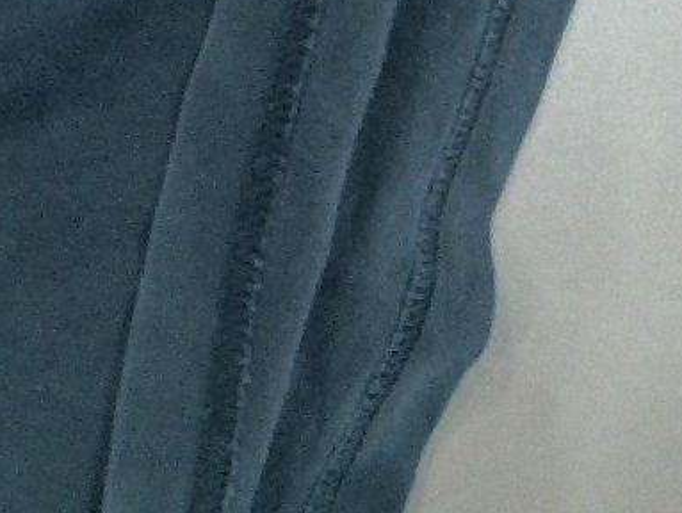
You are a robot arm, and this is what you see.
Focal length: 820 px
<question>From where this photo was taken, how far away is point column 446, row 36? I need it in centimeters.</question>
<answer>about 16.2 cm</answer>
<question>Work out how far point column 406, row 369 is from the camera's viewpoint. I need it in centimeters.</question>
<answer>about 15.9 cm</answer>
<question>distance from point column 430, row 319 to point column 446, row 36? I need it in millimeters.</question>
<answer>about 55 mm</answer>
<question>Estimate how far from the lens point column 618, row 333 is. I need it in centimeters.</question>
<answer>about 18.0 cm</answer>
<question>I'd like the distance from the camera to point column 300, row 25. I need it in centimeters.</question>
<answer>about 15.0 cm</answer>
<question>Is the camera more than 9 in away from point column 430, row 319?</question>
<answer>nope</answer>
